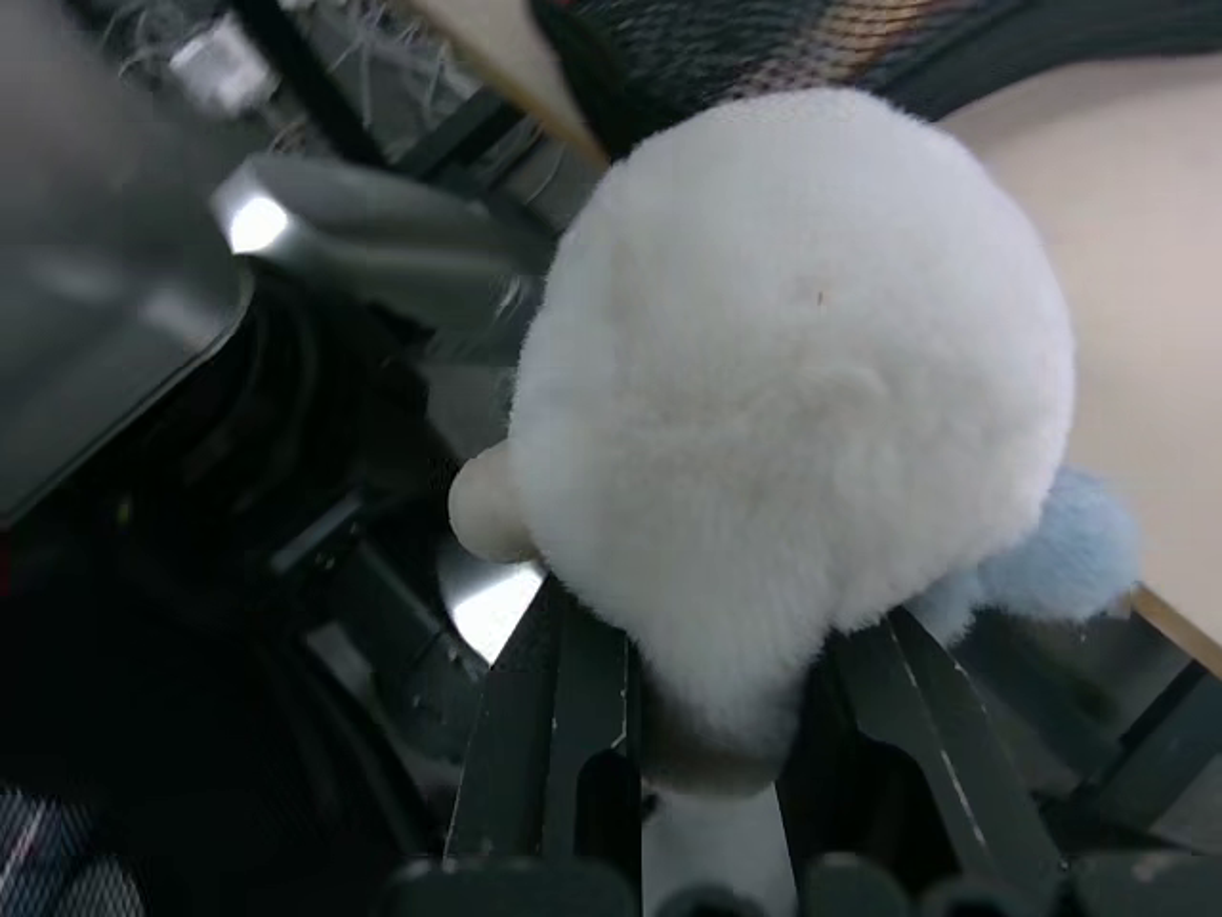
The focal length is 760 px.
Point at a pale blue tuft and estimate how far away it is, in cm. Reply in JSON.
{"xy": [1079, 547], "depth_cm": 7.0}
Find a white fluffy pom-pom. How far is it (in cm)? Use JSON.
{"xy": [802, 381], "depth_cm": 6.1}
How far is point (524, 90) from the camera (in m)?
0.236
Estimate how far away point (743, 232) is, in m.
0.065
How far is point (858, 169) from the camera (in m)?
0.067
